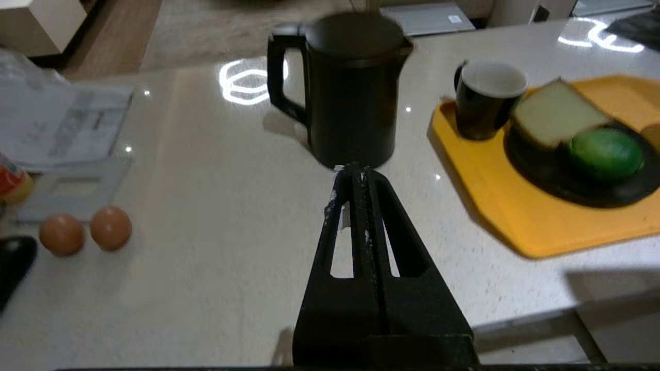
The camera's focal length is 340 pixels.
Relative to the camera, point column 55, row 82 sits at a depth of 618 millimetres.
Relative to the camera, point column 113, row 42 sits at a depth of 2354 millimetres.
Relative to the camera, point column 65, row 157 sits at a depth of 533 millimetres.
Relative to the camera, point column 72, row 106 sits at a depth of 593 millimetres.
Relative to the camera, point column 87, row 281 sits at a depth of 412 millimetres.
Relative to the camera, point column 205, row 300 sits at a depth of 389 millimetres.
